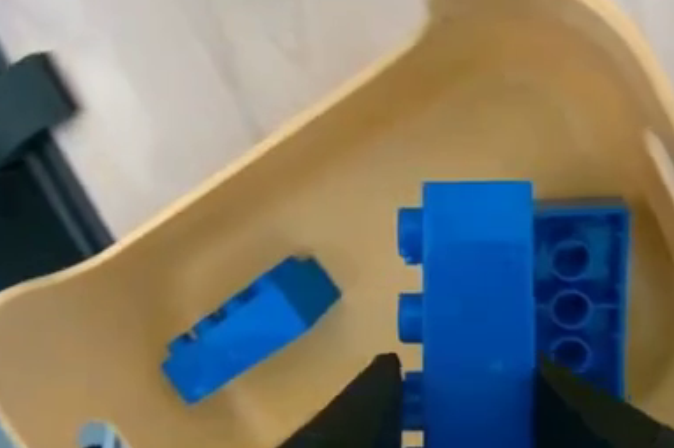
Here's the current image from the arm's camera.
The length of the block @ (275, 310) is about 71 millimeters.
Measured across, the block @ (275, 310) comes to 23 millimeters.
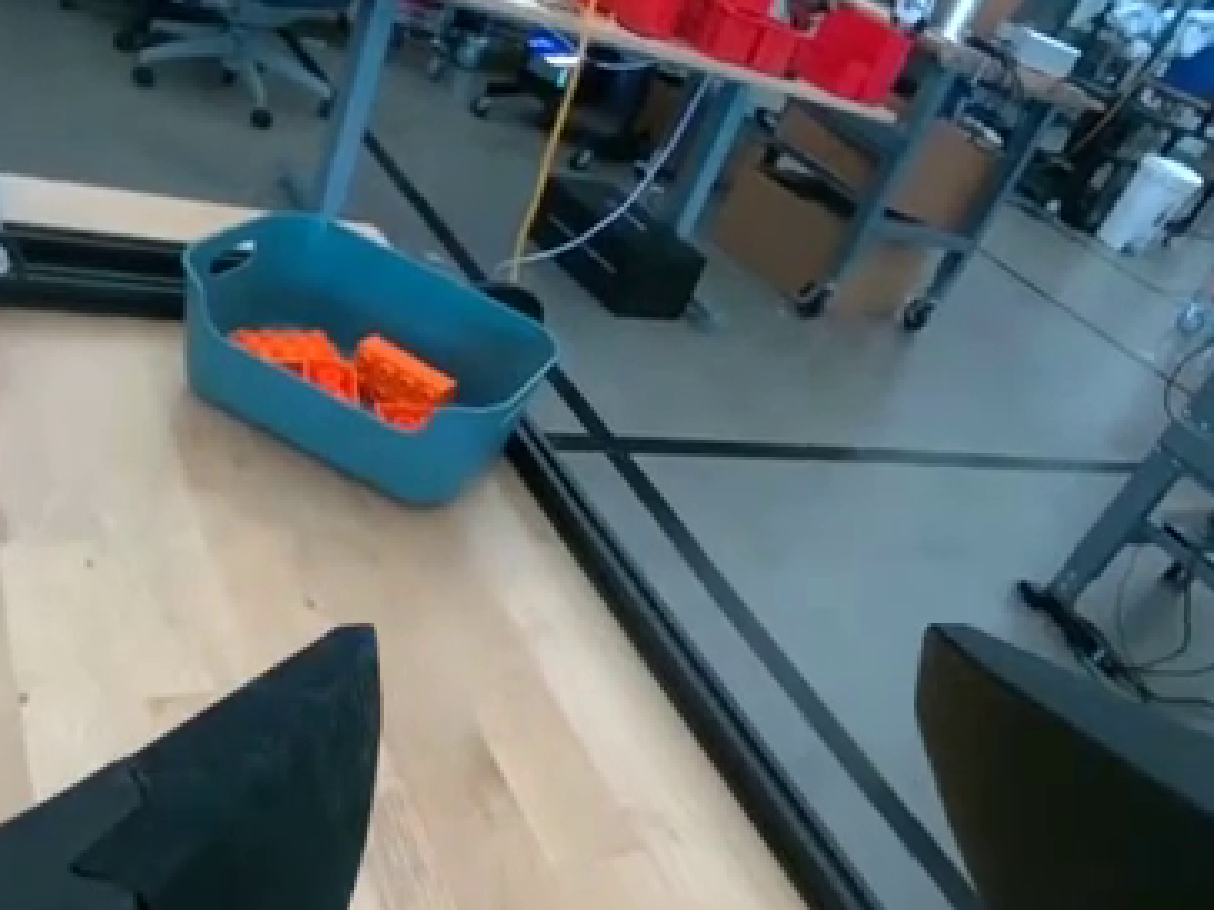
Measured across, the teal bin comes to 203 millimeters.
